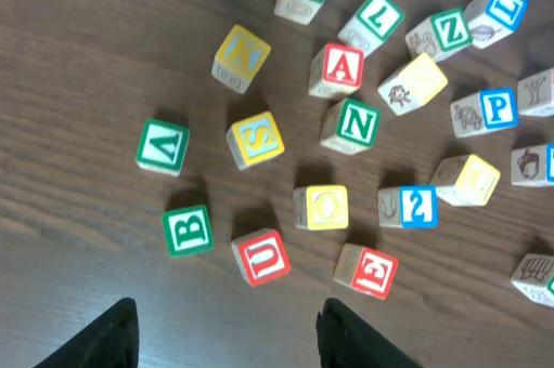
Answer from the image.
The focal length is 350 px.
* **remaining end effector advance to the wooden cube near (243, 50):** 191 mm
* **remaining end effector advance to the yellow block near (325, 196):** 150 mm
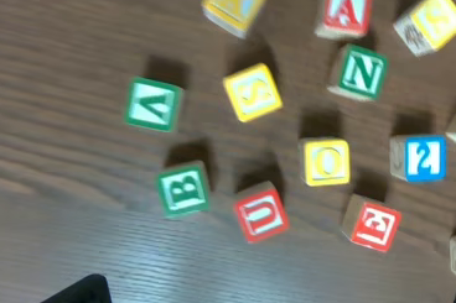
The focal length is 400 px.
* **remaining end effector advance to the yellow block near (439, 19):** 214 mm
